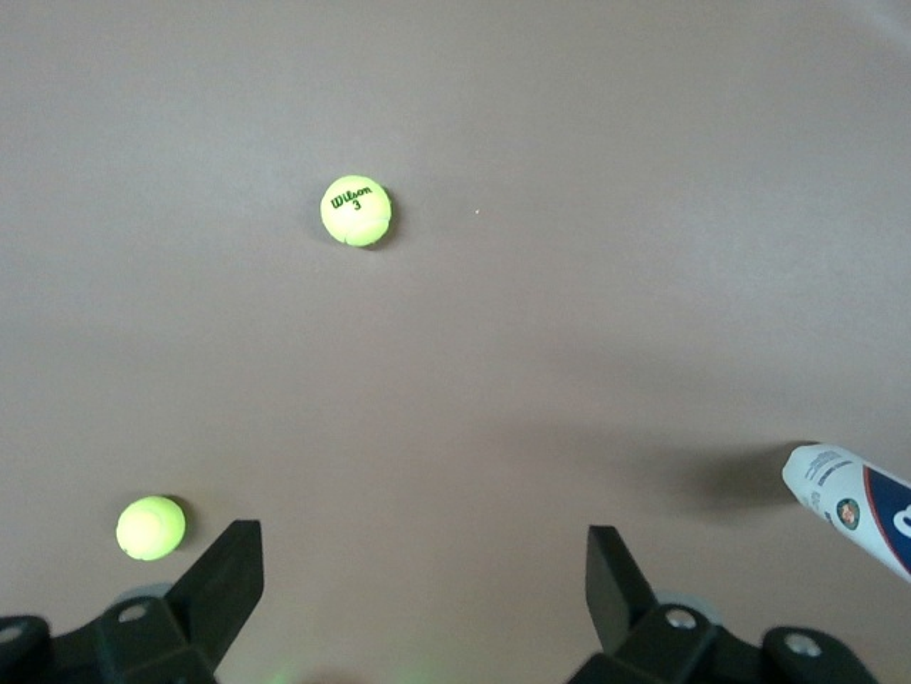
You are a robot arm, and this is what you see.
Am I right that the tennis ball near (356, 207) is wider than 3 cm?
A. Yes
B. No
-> A
